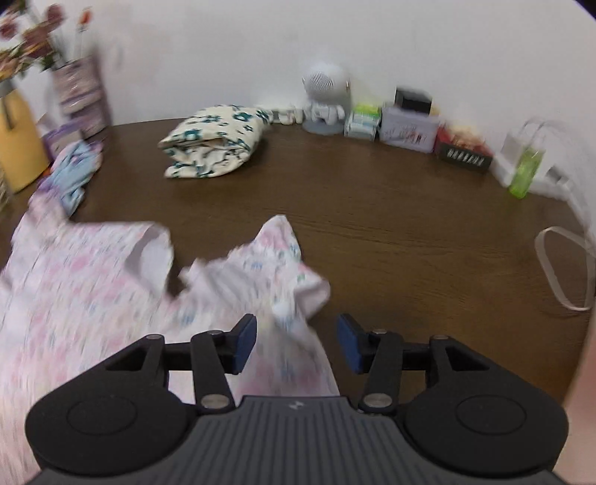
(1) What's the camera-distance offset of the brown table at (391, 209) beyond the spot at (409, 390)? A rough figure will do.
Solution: By about 149 millimetres.
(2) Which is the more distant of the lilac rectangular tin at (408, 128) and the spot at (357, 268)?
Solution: That would be the lilac rectangular tin at (408, 128).
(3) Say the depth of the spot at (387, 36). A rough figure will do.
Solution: The spot at (387, 36) sits about 366 millimetres away.
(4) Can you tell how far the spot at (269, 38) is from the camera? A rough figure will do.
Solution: Roughly 416 millimetres from the viewpoint.
